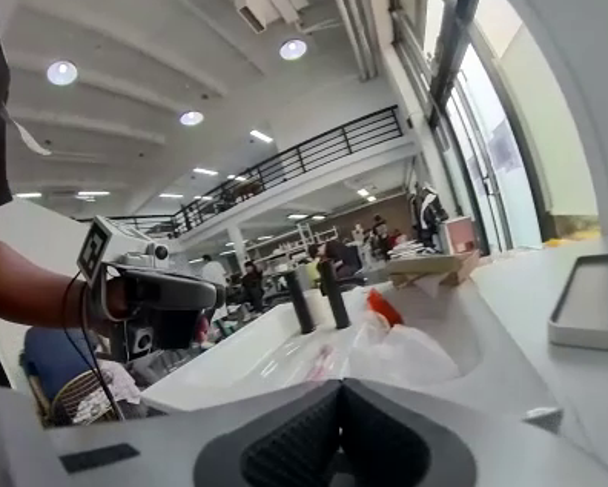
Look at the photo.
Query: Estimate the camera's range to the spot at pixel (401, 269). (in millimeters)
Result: 699
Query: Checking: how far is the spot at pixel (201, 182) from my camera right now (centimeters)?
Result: 676.4
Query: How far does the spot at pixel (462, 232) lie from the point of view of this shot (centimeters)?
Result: 282.5
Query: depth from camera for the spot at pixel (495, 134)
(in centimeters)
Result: 158.9
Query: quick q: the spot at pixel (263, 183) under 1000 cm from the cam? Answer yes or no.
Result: yes
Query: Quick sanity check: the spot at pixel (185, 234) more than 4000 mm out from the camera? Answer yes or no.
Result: yes
